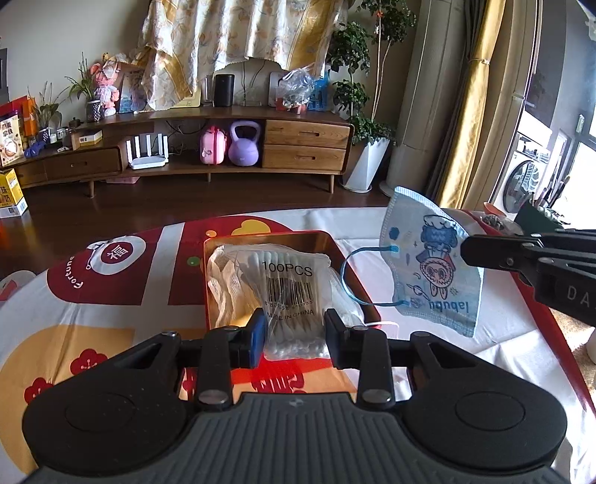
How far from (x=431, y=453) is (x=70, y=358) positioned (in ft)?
1.207

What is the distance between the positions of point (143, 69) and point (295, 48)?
0.917 meters

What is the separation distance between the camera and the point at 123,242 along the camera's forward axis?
414mm

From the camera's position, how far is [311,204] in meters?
1.630

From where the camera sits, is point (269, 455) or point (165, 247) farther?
point (165, 247)

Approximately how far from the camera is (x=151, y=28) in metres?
1.021

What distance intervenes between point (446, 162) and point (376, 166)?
1.564 feet

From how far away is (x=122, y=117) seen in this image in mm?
1267

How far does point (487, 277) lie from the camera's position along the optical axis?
44.4 centimetres

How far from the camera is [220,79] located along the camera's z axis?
1399 mm

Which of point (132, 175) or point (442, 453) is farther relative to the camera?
point (132, 175)

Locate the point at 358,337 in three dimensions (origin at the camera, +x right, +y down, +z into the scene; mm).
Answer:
(23, 33, 97)

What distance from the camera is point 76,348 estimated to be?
24.8 centimetres

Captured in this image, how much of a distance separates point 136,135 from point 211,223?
1.336 m

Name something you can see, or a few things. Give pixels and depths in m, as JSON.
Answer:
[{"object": "wooden TV cabinet", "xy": [305, 143], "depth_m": 1.511}, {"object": "orange tin box", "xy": [267, 238], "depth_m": 0.387}, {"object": "purple kettlebell", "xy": [244, 143], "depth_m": 1.466}]

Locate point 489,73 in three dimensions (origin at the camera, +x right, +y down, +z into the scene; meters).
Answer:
(1.185, -1.063, 1.130)

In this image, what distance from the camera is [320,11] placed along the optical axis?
1224 millimetres

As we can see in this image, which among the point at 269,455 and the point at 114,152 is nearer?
the point at 269,455
